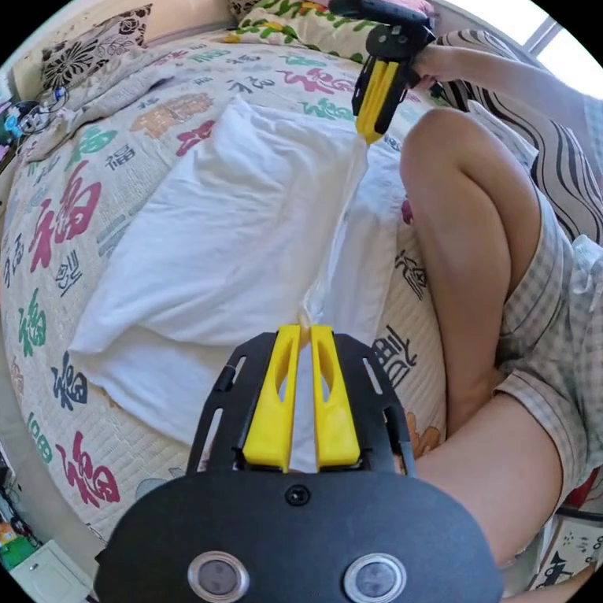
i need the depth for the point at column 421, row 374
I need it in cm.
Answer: The point at column 421, row 374 sits about 28cm away.
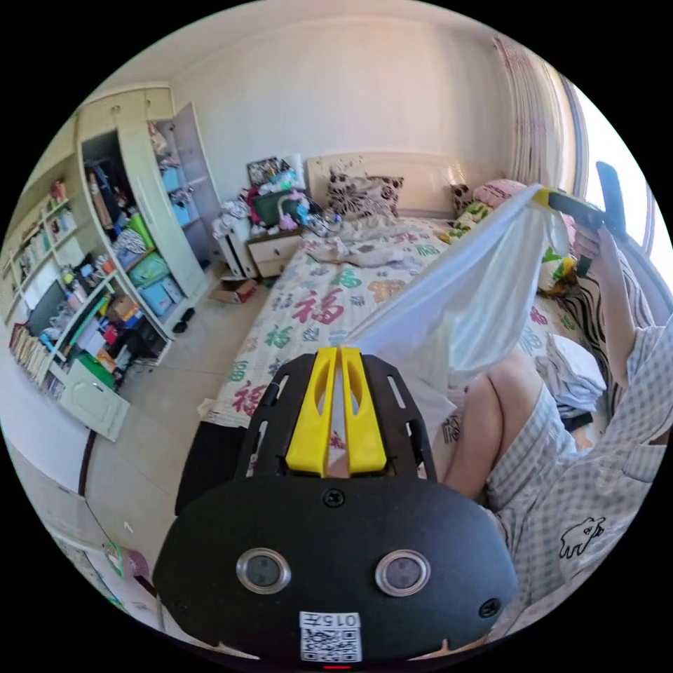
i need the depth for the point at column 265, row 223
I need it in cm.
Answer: The point at column 265, row 223 sits about 173cm away.
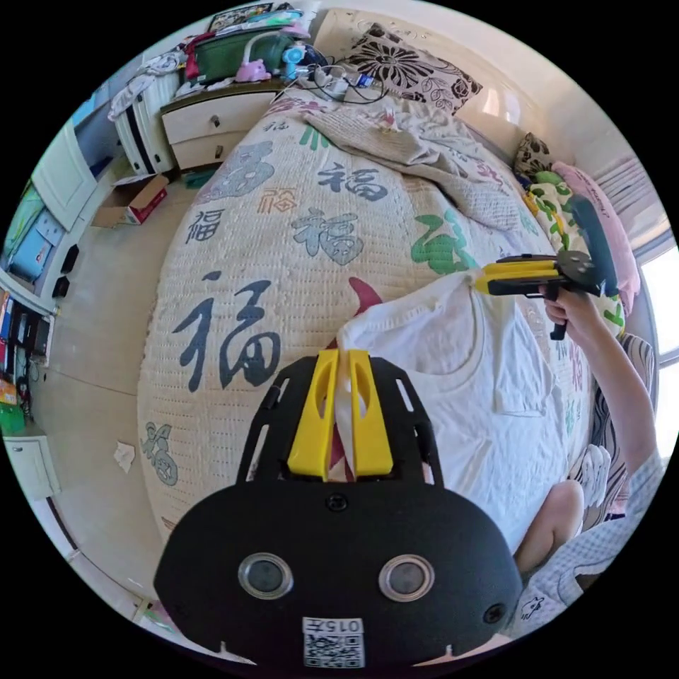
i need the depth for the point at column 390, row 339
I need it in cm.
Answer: The point at column 390, row 339 sits about 22cm away.
